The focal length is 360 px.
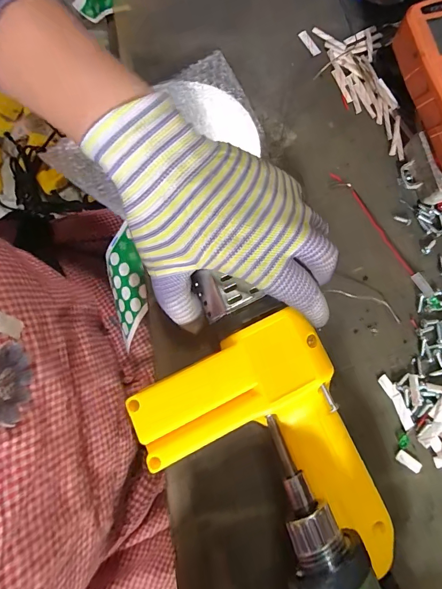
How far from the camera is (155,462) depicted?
0.722 ft

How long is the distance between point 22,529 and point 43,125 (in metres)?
1.032

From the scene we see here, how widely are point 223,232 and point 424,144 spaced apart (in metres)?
0.164

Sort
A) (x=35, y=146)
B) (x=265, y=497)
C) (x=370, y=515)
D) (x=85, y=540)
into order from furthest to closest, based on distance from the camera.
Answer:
(x=35, y=146)
(x=265, y=497)
(x=85, y=540)
(x=370, y=515)

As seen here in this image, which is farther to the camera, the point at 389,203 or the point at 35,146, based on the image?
the point at 35,146

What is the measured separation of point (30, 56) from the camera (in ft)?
0.634

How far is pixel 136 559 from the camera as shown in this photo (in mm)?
378

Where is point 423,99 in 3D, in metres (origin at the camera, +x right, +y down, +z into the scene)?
(0.139, -0.134, 0.209)

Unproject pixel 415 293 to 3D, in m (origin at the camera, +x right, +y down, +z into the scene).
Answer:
(0.148, -0.002, 0.257)

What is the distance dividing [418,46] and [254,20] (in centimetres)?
14.5

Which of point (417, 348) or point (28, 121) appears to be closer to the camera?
point (417, 348)

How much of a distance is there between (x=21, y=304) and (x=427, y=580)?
304 mm

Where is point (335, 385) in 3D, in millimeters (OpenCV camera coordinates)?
(83, 60, 259)

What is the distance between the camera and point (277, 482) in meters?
0.267

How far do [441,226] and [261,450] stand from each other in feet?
0.693

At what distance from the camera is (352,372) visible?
26.0cm

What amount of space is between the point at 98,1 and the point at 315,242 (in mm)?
298

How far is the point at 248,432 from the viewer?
0.890 ft

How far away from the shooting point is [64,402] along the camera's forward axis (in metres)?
0.232

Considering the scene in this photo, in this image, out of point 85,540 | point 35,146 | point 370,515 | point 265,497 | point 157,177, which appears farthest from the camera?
point 35,146

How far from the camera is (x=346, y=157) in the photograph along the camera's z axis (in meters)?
0.262

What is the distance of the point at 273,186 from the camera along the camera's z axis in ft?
0.695

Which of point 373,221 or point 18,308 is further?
point 373,221
